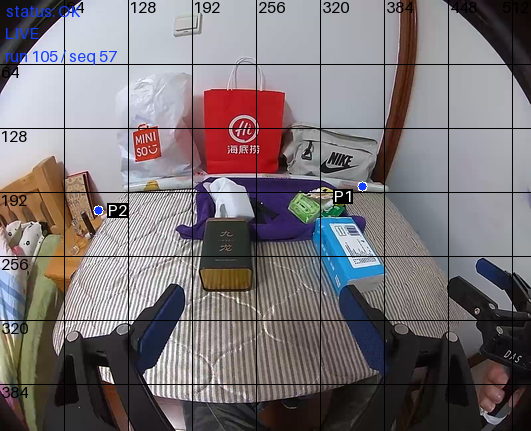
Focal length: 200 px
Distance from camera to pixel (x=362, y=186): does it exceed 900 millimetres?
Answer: no
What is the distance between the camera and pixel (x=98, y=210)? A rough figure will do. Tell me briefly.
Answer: Maybe 718 millimetres.
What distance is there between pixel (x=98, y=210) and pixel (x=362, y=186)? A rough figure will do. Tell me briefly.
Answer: About 1108 millimetres apart.
